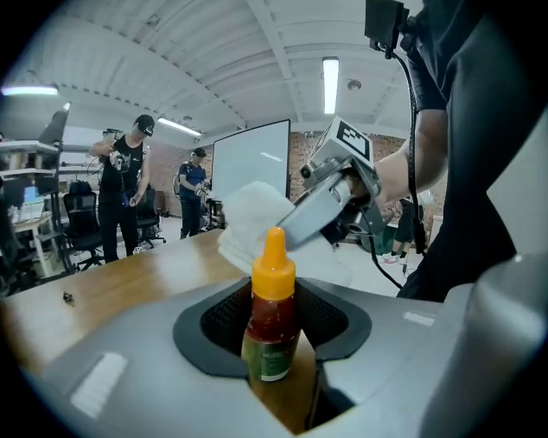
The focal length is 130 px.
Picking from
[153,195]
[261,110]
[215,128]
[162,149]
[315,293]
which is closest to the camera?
[315,293]

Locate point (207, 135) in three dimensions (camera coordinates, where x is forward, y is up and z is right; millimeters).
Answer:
(3496, 2705, -2163)

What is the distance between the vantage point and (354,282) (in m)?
1.378

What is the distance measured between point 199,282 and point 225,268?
83 mm

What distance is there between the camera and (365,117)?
2160 mm

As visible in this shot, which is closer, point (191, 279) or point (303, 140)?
point (191, 279)

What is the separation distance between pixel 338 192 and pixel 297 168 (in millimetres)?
2967

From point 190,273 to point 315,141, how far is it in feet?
10.584

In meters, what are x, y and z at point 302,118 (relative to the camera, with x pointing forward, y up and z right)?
(2.590, 2.375, 0.687)

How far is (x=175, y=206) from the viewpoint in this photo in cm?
397.8

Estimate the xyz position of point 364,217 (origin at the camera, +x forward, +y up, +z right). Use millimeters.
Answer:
(136, 2, 106)

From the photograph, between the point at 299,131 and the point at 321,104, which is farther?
the point at 299,131

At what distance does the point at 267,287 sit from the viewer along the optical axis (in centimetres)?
8.7

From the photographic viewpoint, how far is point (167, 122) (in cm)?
183.8

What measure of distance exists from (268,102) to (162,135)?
3120mm

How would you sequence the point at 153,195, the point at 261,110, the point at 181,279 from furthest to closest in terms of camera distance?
the point at 261,110
the point at 153,195
the point at 181,279

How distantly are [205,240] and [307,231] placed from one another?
506 millimetres

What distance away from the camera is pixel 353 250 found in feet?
7.508

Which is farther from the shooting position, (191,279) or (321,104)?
(321,104)

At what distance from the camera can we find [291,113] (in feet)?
8.350

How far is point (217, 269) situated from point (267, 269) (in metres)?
0.290

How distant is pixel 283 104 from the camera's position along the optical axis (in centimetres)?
222.7

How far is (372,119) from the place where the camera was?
81.97 inches
